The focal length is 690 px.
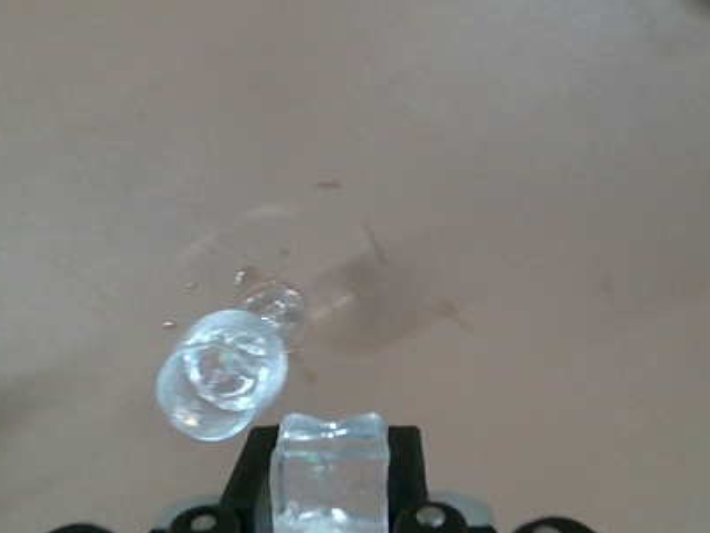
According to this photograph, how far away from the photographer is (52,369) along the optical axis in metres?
0.66

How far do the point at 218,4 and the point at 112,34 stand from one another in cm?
9.9

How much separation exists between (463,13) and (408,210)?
0.18 metres

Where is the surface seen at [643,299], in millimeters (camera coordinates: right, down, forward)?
(254, 28, 594)

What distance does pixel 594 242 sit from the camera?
589 mm

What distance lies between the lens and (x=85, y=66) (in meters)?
0.60

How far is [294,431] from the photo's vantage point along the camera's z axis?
6.16 inches

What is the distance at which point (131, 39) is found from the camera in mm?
596

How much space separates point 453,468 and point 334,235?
0.786ft

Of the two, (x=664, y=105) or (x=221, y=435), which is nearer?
(x=221, y=435)

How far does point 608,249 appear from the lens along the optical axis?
58.9 centimetres

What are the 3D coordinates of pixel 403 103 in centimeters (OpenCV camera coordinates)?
(4.2, -14.2, 58.4)

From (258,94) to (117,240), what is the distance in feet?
0.61

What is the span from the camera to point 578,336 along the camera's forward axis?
1.986 ft

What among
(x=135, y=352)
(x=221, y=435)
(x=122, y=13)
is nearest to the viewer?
(x=221, y=435)

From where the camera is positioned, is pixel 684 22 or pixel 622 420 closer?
pixel 684 22

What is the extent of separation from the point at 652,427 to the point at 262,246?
0.39 metres

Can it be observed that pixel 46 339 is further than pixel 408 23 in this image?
Yes

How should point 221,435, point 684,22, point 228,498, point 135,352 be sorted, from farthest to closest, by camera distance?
point 135,352, point 684,22, point 221,435, point 228,498

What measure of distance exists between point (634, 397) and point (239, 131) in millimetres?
425

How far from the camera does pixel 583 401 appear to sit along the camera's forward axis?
0.61 meters

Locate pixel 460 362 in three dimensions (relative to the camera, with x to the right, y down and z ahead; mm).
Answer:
(95, 86, 619)

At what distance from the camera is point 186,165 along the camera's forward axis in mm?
611
